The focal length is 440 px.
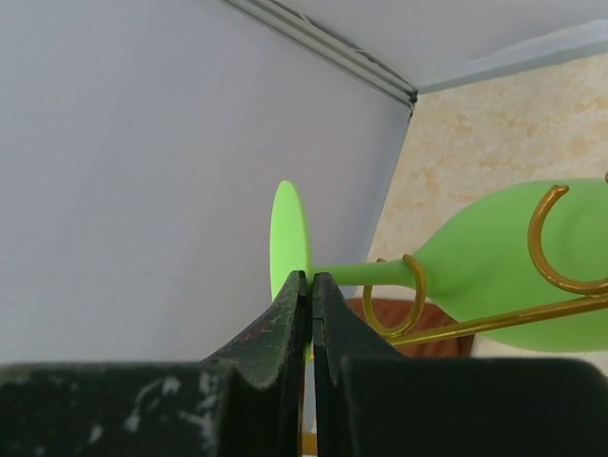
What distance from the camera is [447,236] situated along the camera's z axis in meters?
0.181

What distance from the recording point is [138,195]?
0.661 metres

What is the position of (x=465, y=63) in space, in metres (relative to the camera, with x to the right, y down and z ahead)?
(0.256, -0.263, 0.679)

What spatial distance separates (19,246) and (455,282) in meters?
0.616

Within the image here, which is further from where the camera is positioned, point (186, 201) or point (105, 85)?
point (186, 201)

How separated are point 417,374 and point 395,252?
2.243ft

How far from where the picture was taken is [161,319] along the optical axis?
27.31 inches

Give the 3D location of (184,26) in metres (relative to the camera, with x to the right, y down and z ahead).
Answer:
(-0.180, -0.305, 0.662)

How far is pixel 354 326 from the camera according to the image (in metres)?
0.096

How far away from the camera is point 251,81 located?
2.345 feet

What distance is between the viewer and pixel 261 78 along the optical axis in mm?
722

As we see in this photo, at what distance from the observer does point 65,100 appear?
608 mm

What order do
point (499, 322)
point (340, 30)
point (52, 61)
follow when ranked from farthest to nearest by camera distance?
point (340, 30) → point (52, 61) → point (499, 322)

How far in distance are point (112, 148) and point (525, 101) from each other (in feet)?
1.892

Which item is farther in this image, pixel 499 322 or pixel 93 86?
pixel 93 86

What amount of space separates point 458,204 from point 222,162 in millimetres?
370

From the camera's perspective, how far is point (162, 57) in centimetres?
65.5

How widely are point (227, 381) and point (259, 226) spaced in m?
0.716

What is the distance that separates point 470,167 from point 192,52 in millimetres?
451

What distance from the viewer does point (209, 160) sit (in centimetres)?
70.1

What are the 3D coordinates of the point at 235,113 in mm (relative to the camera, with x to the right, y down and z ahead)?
(-110, -185, 710)

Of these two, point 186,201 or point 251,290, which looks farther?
point 251,290

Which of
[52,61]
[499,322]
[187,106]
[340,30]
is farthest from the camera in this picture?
[340,30]
